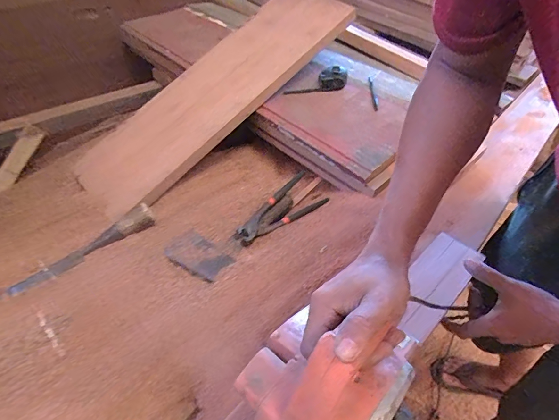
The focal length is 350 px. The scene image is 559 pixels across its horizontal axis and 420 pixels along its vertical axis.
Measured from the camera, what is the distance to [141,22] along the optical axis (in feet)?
3.818

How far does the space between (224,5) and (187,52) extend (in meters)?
0.346

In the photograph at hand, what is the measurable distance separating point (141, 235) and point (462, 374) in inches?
41.21

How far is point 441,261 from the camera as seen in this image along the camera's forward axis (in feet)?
1.772

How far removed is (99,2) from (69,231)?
70.5 cm

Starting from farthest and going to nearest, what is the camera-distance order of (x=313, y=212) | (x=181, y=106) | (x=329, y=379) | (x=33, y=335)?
1. (x=181, y=106)
2. (x=313, y=212)
3. (x=33, y=335)
4. (x=329, y=379)

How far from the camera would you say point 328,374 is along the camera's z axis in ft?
0.839

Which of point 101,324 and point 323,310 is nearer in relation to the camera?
point 323,310

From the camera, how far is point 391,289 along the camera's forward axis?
0.281 metres

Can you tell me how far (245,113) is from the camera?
30.64 inches

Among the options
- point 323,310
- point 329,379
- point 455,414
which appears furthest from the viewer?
point 455,414

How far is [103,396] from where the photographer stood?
1.439 ft

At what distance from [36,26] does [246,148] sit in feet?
1.920

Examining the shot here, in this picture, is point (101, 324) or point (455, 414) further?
point (455, 414)

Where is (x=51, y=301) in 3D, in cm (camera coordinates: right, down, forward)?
(-33.1, 13.3, 51.1)

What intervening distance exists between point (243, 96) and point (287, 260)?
0.410m

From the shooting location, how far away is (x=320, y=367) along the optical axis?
10.20 inches

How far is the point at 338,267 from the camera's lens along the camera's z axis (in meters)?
0.538

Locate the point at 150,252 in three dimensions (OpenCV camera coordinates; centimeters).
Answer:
(-21.1, 6.9, 57.3)

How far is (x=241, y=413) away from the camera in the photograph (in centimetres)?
40.0

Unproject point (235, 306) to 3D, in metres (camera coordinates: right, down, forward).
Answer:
(-0.063, 0.139, 0.506)

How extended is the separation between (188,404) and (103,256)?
269mm
